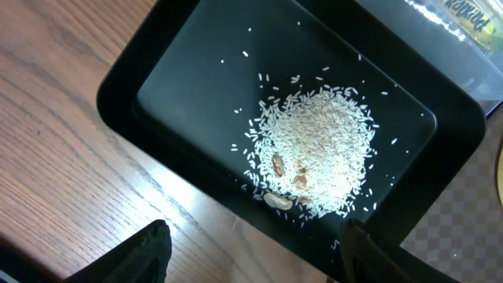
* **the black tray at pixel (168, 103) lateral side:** Left
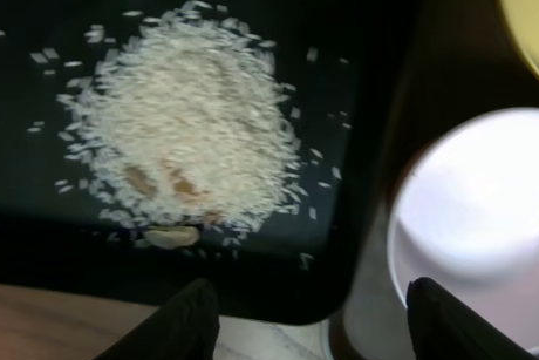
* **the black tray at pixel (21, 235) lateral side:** Left
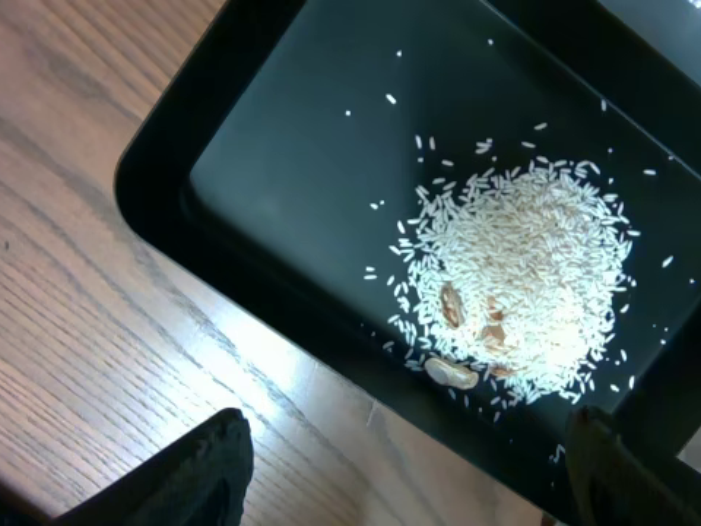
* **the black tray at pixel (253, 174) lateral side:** Left
